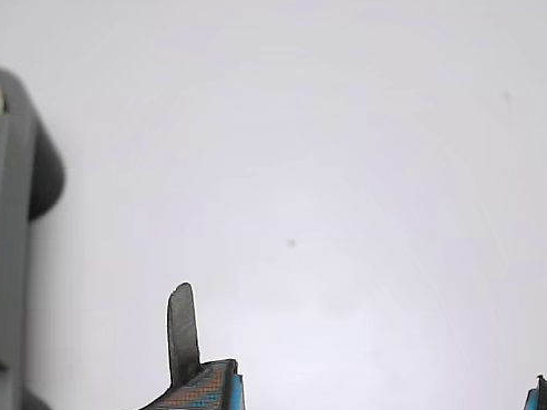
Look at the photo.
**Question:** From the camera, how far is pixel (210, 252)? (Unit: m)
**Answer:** 0.310

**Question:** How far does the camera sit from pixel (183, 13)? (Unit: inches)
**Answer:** 14.6

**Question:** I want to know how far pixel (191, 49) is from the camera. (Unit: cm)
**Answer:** 36.0

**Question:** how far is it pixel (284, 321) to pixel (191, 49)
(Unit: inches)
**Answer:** 5.7

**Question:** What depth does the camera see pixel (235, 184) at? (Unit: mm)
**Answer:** 324

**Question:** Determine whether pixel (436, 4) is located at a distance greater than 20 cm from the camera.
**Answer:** Yes

